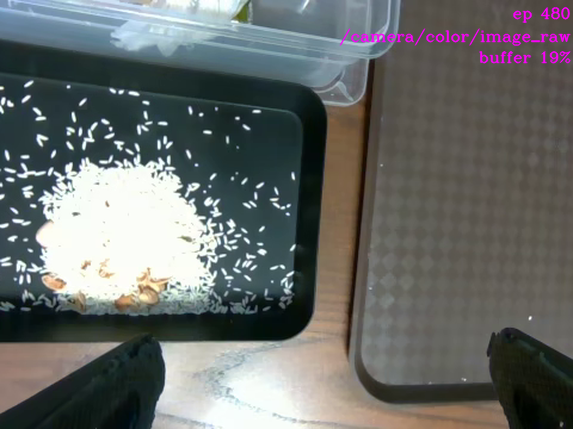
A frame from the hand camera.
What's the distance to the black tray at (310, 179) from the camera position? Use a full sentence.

In this image, the depth of the black tray at (310, 179) is roughly 316 mm.

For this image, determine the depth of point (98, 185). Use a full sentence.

Seen from the camera, point (98, 185) lies at a depth of 298 mm.

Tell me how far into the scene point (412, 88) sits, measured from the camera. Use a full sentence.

The distance from the camera to point (412, 88) is 337 mm.

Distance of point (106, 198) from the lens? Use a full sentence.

Point (106, 198) is at a depth of 299 mm.

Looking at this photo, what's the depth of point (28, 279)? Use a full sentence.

Point (28, 279) sits 291 mm from the camera.

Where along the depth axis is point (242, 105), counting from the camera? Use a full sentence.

In camera coordinates, point (242, 105) has a depth of 314 mm.

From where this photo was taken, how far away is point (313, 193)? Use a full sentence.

Relative to the camera, point (313, 193) sits at a depth of 314 mm.

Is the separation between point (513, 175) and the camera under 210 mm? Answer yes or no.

No.

